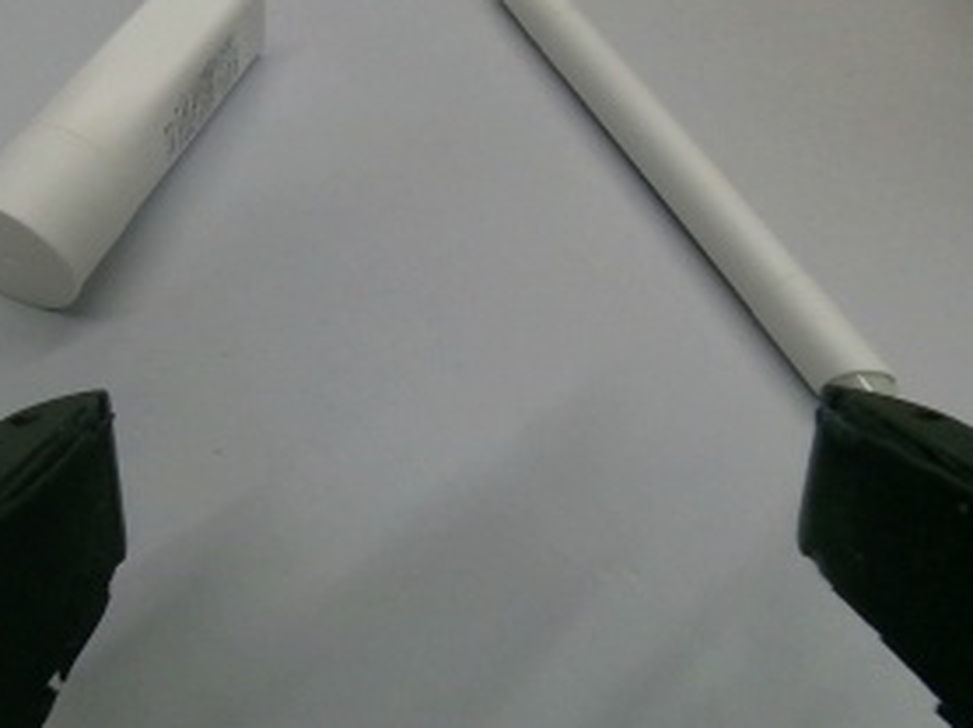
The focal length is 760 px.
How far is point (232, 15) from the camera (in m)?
0.164
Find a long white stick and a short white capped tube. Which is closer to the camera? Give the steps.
Long white stick: pixel (694, 173), depth ~ 16.4 cm
Short white capped tube: pixel (106, 134), depth ~ 13.7 cm
Compare the depths: 13.7 < 16.4
Closer to the camera: short white capped tube
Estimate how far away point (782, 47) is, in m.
0.214
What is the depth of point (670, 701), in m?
0.115
